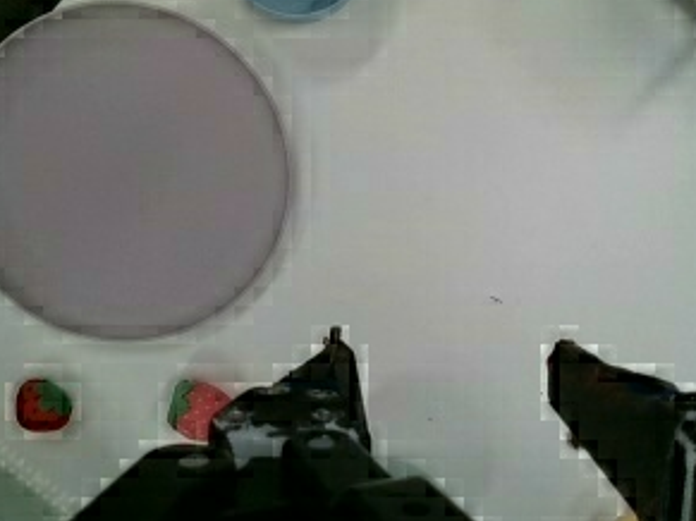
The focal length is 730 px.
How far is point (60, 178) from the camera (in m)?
0.51
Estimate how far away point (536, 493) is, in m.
0.54
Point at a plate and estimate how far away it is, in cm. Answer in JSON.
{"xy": [118, 170], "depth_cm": 51.1}
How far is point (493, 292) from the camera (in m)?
0.54
